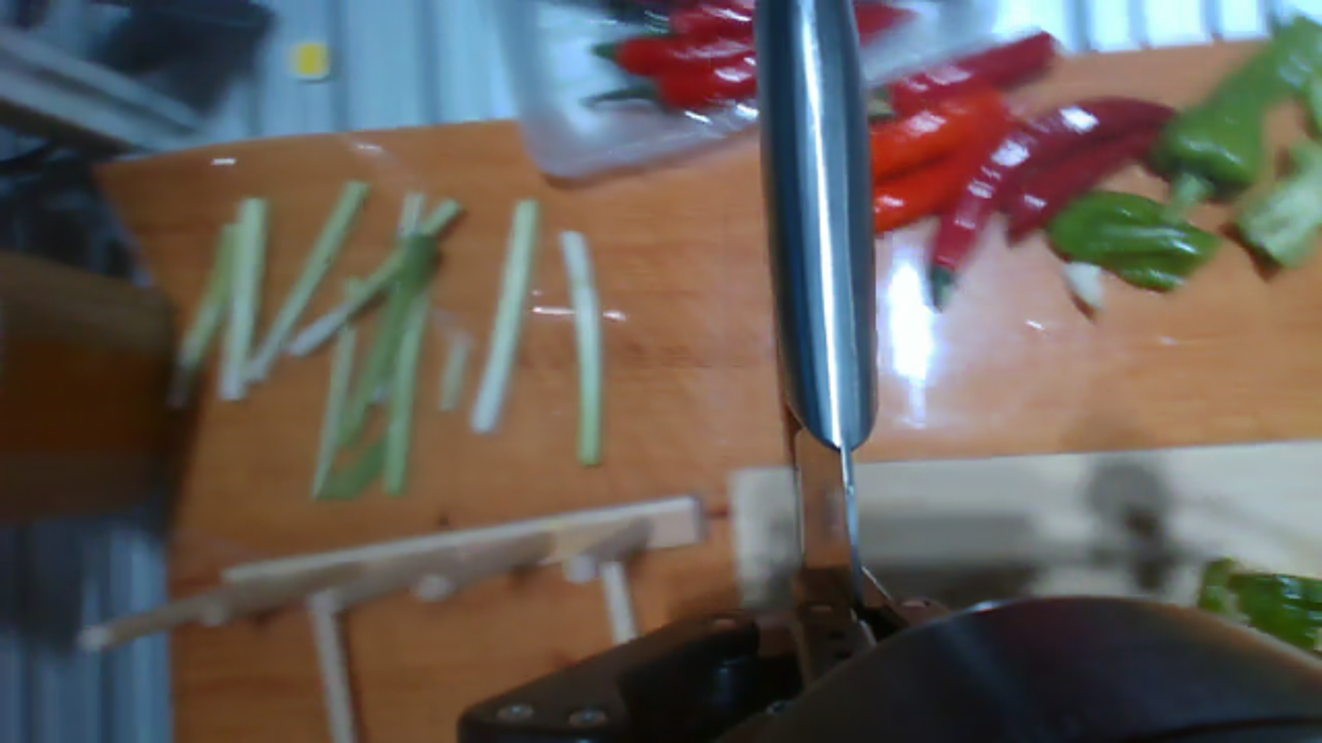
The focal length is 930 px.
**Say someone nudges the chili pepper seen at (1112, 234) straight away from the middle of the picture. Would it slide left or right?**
right

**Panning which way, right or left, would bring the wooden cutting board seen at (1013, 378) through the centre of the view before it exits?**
right

